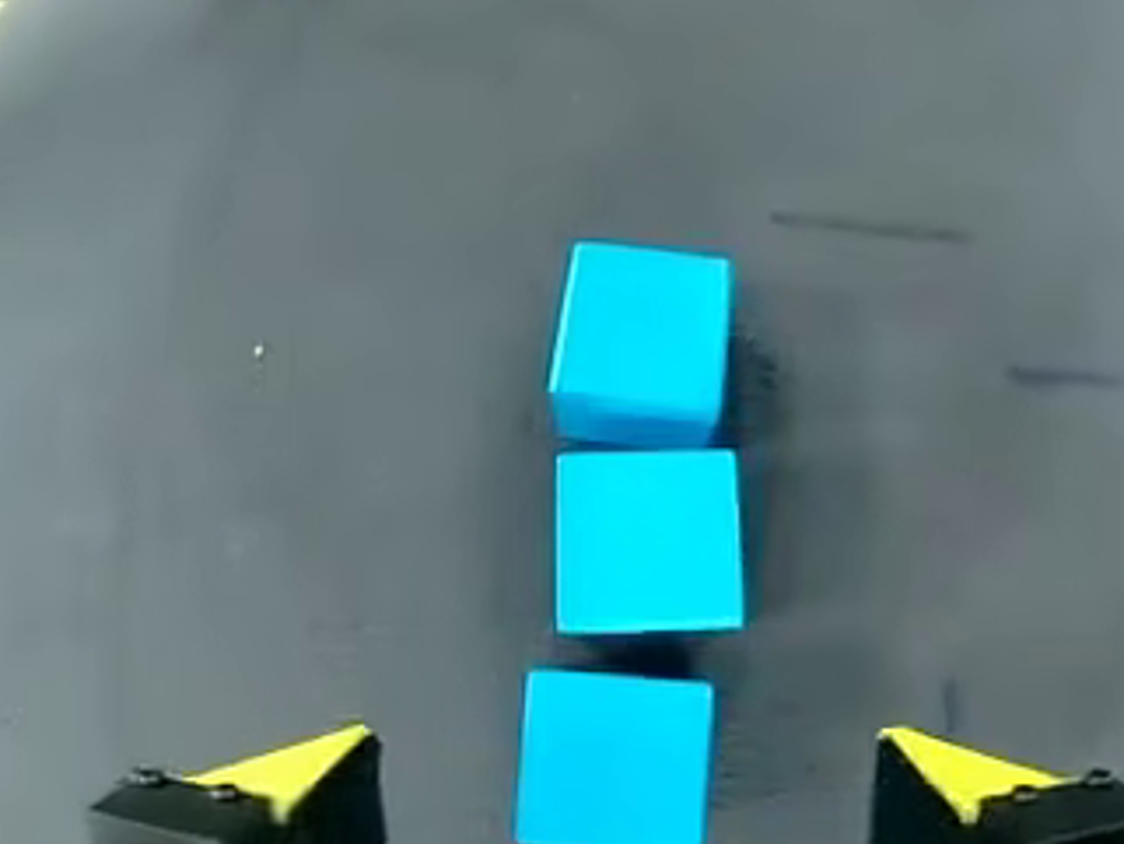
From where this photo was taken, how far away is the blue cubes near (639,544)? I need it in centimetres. Around 11.9 cm.
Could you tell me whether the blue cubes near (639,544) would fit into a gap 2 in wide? Yep.
